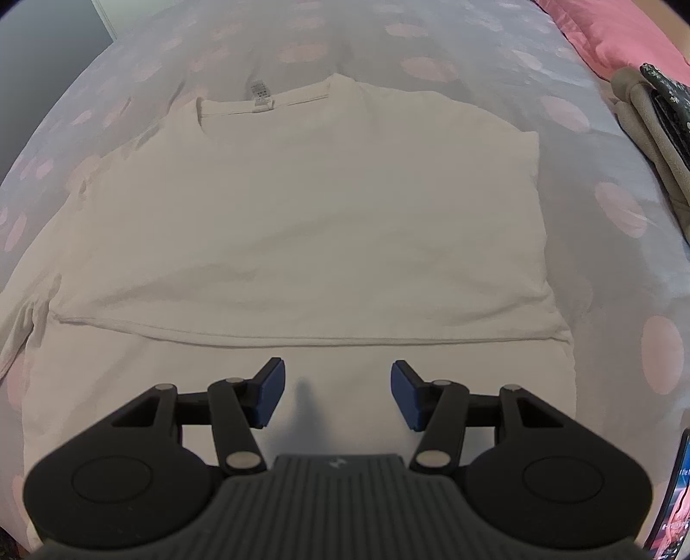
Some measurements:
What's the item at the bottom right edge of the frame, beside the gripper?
A smartphone, partly in view
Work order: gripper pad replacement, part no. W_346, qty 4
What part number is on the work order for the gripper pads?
The part number is W_346.
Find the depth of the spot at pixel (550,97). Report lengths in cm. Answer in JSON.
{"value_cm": 29.2}
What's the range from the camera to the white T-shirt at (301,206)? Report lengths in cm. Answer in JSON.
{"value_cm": 24.3}
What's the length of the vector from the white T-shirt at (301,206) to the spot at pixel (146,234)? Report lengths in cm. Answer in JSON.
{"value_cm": 14.7}
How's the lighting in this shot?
It's fairly dim and soft, with the garment's folds still visible.
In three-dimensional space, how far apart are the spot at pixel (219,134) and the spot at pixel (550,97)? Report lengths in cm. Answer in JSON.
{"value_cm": 40.5}
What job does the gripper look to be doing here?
Folding laundry
